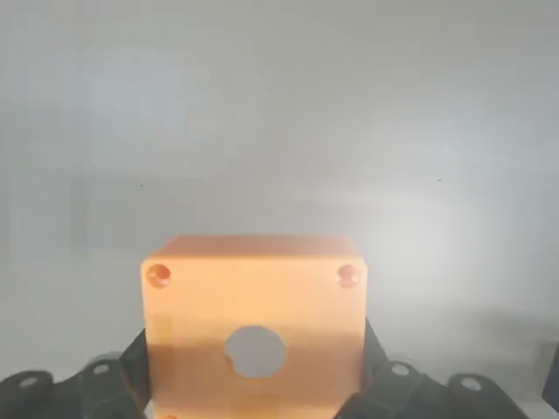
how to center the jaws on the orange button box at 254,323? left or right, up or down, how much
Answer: left 0 millimeters, up 18 millimeters
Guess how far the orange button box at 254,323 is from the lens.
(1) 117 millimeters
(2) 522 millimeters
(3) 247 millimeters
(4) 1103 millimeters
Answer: 1
